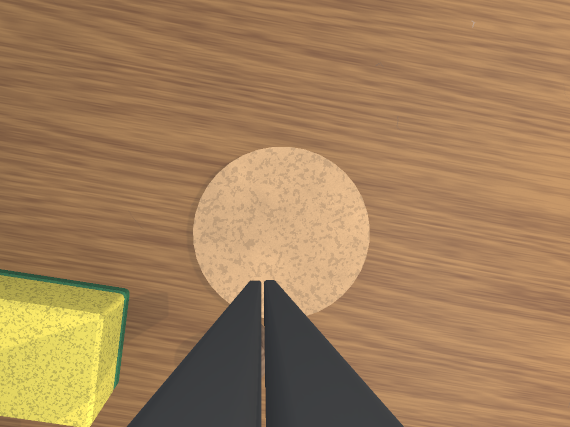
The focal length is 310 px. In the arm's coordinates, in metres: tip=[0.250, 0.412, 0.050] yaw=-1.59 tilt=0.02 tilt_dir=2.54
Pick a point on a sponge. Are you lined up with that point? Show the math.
Sponge: at (32, 345)
Spot straight below the gripper: (263, 258)
Gap right in the picture ≈ -0.115 m
Gap up in the picture ≈ -0.034 m
Picture right, in the arm's axes = (cos(yaw), sin(yaw)) = (cos(-1.59), sin(-1.59)) = (-0.019, -1.000)
Picture up, in the arm's axes = (-sin(yaw), cos(yaw)) = (1.000, -0.019)
Move = gap right × picture right + gap up × picture up = -0.115 × (-0.019, -1.000) + (-0.034) × (1.000, -0.019) = (-0.032, 0.116) m
Goal = tip + move = (0.250, 0.412) + (-0.032, 0.116) = (0.218, 0.528) m
Distance to move = √((-0.032)² + 0.116²) = 0.120 m
Lined up (within 0.02 m)? 0.120 ≥ 0.02, so no
